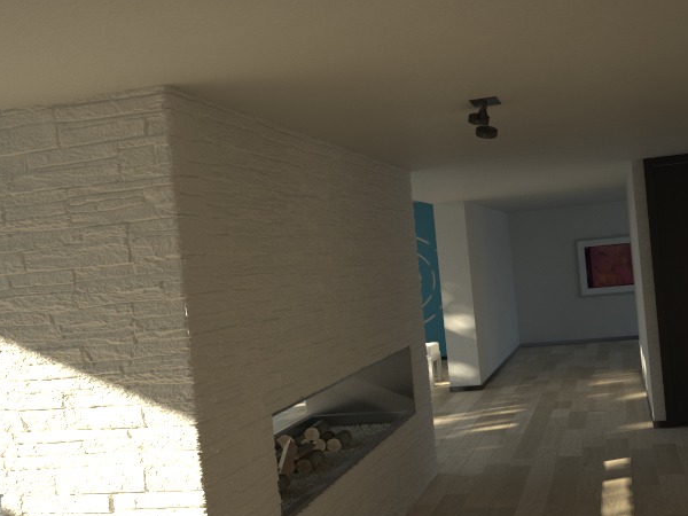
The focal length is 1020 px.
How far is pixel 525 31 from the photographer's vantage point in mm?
2766

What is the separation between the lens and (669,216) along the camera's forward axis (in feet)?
24.3

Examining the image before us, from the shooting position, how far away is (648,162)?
7.41m

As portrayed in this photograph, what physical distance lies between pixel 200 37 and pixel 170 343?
0.96m

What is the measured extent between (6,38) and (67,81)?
525mm

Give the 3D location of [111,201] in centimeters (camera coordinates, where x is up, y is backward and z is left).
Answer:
(17, -301, 69)

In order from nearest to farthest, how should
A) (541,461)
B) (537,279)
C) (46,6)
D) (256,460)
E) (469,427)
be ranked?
(46,6)
(256,460)
(541,461)
(469,427)
(537,279)

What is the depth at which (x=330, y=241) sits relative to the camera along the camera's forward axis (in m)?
4.55

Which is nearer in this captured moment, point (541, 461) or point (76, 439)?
point (76, 439)

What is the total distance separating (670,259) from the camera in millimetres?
7418

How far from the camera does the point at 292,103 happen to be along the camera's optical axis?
11.6 ft

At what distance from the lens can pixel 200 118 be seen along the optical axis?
3.22m

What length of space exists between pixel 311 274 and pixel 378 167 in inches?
62.7

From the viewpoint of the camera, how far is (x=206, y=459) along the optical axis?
118 inches

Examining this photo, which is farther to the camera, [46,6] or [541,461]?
[541,461]

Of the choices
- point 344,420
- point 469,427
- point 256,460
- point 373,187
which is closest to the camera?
point 256,460

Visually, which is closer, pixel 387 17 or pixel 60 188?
pixel 387 17

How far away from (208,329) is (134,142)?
0.60 m

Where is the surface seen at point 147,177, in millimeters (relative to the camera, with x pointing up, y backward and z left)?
(237, -2982, 579)

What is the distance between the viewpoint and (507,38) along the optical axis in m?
2.83

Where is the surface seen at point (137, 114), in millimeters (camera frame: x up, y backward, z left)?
(424, -2995, 610)

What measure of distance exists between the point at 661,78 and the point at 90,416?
93.4 inches

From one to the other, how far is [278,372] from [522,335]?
11.5 m
